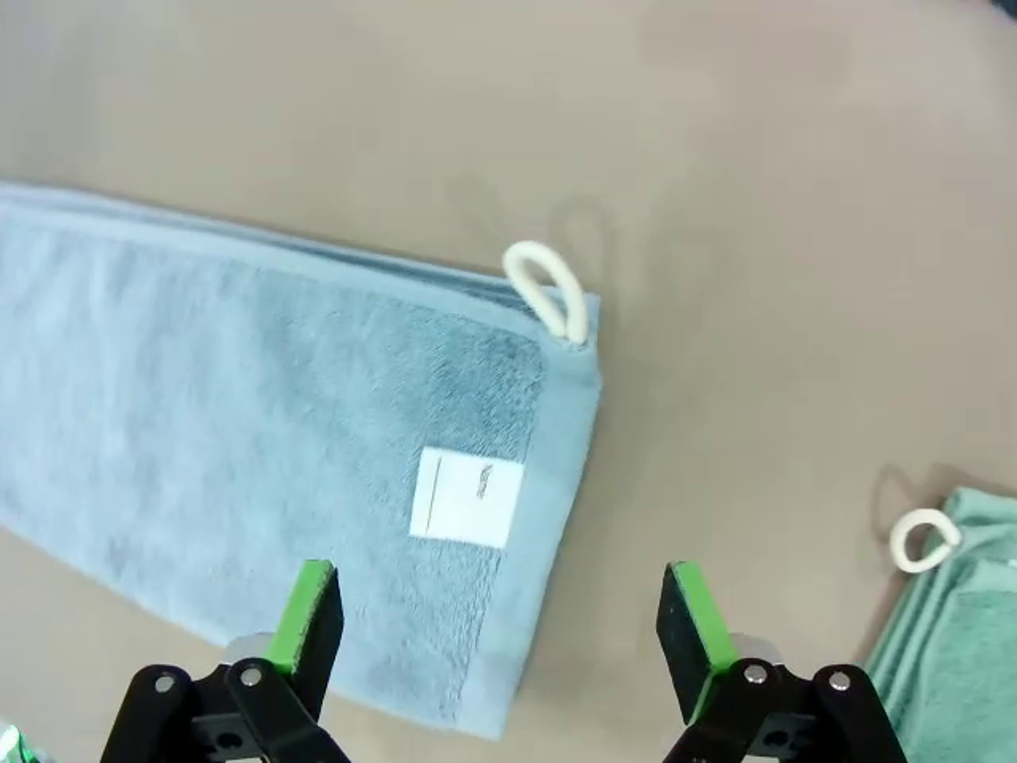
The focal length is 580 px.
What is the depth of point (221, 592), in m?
0.216
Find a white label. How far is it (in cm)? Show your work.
Pixel: (467, 493)
Endpoints: (417, 490), (515, 507)
Size in pixels = √((515 - 417)² + (507 - 490)²) = 99 px
Physical size ≈ 3.5 cm
Depth = focal length × physical size / size in pixels = 580 × 3.5 / 99 = 20.5 cm
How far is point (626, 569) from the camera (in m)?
0.198
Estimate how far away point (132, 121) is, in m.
0.182
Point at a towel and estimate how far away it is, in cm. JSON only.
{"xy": [234, 404], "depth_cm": 19.8}
